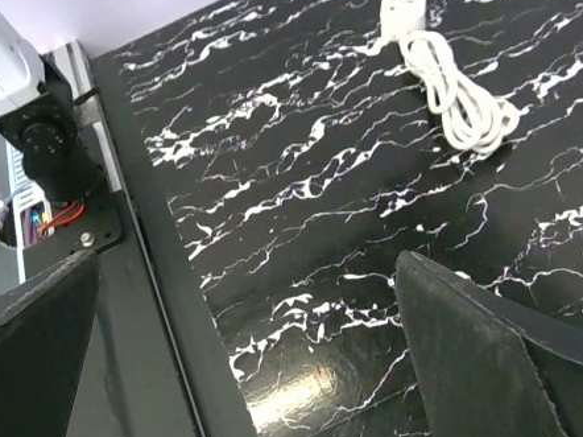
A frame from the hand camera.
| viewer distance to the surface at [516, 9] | 59 cm. |
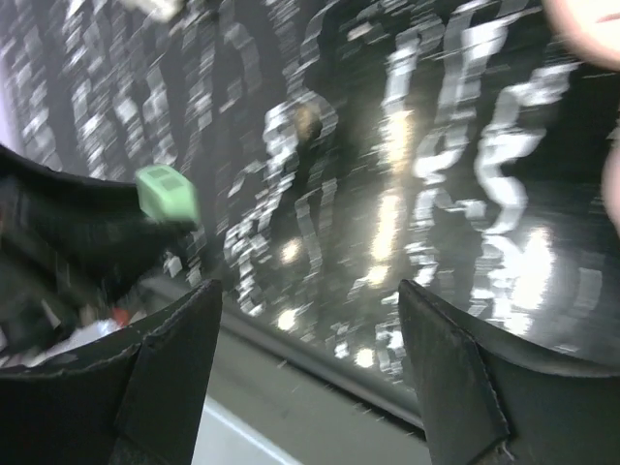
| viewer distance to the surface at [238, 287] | 39 cm. |
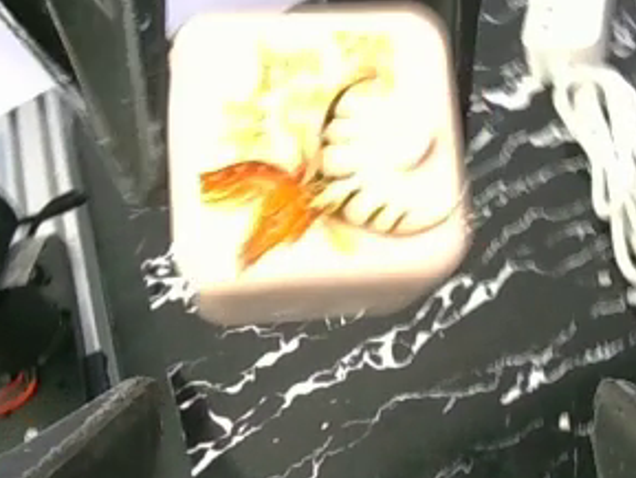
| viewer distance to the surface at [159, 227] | 64 cm. |
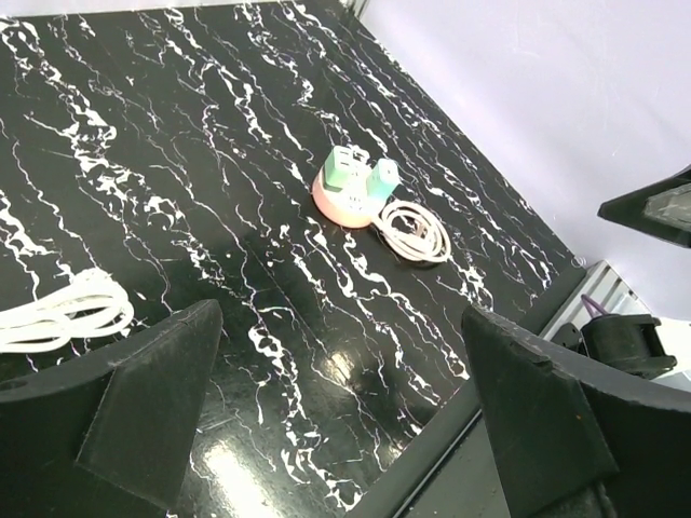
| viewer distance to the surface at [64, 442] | 7 cm. |
